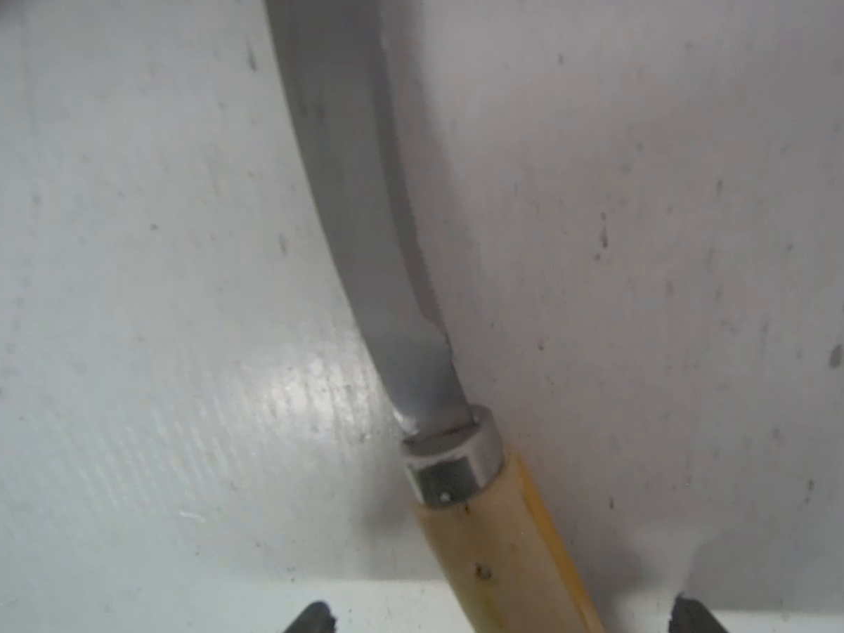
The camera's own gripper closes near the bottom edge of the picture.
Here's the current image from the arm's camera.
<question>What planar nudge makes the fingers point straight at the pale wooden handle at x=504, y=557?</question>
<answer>Right: 0.2 inches, then up: 1.0 inches</answer>
